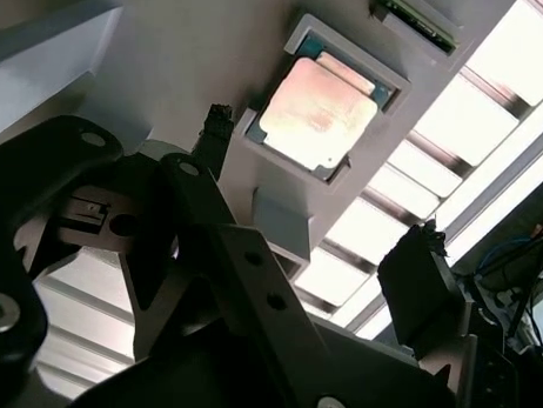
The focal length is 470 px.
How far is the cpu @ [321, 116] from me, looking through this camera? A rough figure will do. 211 mm
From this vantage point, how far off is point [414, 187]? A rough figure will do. 253 mm
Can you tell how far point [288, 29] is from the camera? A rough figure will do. 206 mm
